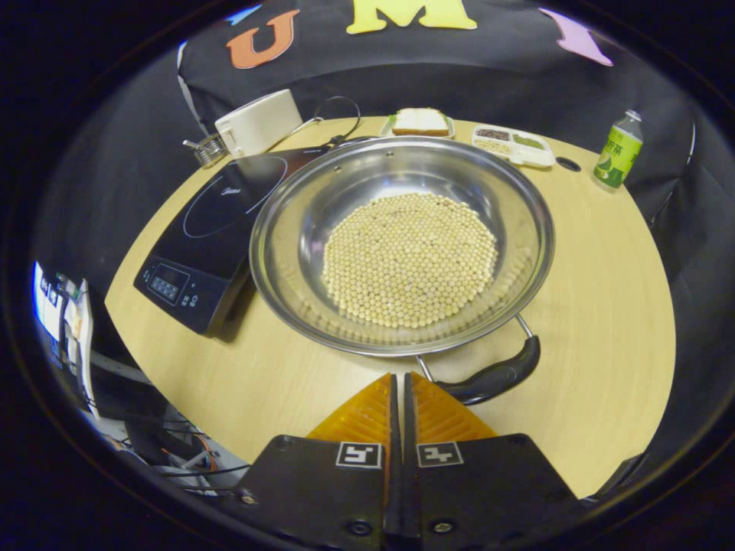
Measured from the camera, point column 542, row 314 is 0.19 metres away.
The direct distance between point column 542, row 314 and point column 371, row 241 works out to 0.20 metres.
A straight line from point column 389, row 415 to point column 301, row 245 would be 0.21 metres long.
